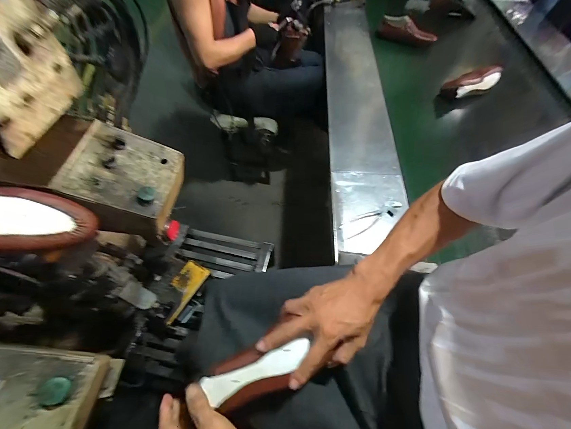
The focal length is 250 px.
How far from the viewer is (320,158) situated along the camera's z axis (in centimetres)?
166.7

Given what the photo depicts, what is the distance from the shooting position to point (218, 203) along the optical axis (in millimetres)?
1574

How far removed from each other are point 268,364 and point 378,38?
5.218ft

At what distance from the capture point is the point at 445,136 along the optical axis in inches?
77.96

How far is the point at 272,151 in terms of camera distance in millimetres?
1578

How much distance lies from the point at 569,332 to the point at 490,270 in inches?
4.07

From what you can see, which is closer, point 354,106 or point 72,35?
point 72,35

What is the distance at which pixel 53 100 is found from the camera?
498 mm

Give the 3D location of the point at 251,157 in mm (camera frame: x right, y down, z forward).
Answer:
(-225, -379, 1681)

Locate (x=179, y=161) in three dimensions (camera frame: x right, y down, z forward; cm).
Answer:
(-31.4, -15.8, 74.8)

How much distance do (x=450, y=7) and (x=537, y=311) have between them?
5.769 ft

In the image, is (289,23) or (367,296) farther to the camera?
(289,23)

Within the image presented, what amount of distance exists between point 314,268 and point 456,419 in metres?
0.37

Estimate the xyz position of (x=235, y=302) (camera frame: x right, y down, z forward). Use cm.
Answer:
(-10.4, 18.5, 52.7)

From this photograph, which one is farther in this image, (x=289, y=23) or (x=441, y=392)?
(x=289, y=23)

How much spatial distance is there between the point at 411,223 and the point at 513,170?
13.9 cm

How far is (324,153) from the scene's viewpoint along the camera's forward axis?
5.350 feet

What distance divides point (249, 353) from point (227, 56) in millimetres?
1001

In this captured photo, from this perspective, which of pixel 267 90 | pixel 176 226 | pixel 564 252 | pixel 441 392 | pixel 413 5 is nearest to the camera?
pixel 564 252

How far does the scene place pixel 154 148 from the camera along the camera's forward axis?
729 mm

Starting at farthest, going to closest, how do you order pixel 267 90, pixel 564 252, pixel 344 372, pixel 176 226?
pixel 267 90
pixel 176 226
pixel 344 372
pixel 564 252

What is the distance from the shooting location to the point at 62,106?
51.5 cm

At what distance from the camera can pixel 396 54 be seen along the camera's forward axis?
4.617 ft
